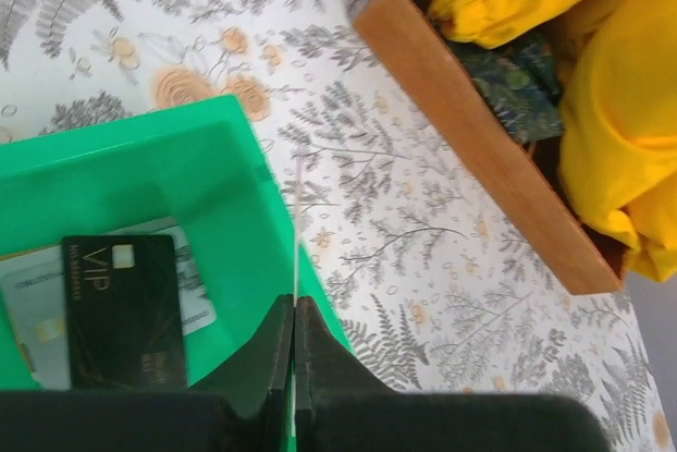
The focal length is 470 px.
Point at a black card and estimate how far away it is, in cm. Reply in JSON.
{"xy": [125, 340], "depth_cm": 19.8}
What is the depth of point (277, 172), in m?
0.294
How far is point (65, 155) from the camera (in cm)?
15.1
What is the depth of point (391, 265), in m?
0.336
